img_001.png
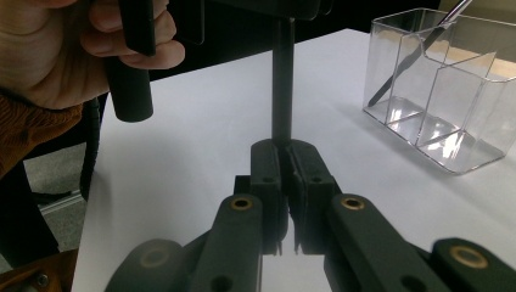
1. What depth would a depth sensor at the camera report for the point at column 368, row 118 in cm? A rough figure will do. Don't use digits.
thirty centimetres
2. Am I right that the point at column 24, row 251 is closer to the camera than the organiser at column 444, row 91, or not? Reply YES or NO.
NO
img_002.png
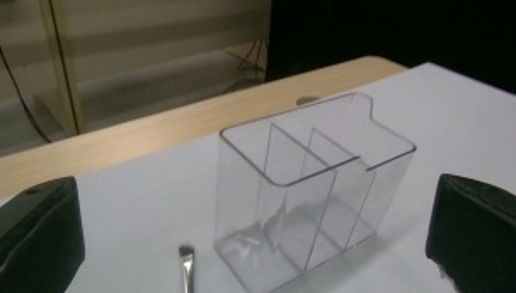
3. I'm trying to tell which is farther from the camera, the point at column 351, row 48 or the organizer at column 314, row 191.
the point at column 351, row 48
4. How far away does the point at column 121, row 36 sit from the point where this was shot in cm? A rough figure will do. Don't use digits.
one hundred forty-one centimetres
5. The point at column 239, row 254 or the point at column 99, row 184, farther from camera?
the point at column 99, row 184
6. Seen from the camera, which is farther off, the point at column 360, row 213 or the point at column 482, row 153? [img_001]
the point at column 482, row 153
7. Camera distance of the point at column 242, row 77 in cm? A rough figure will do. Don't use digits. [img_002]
two hundred fourteen centimetres
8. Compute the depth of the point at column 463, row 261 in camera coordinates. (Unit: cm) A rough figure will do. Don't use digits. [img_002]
eight centimetres
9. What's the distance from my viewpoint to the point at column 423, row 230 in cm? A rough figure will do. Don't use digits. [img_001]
eighteen centimetres
